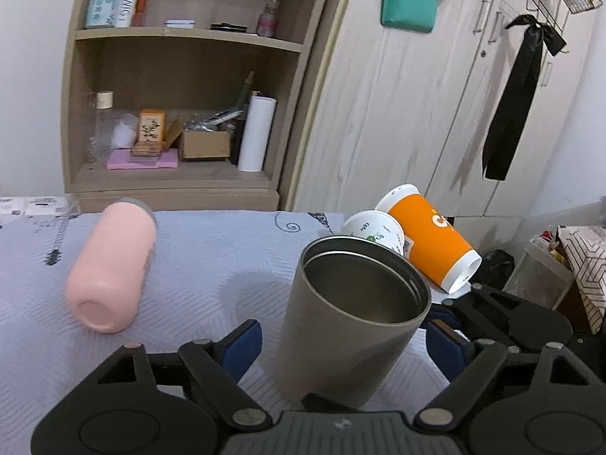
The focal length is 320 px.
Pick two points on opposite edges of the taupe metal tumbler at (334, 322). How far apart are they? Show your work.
Actual span: about 6.5 cm
Opposite edges: (286, 311), (409, 341)
Span in pixels = sqrt((409 - 286)^2 + (341 - 311)^2) = 127 px
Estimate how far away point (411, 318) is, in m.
0.174
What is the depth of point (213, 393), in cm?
6.7
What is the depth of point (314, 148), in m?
0.616
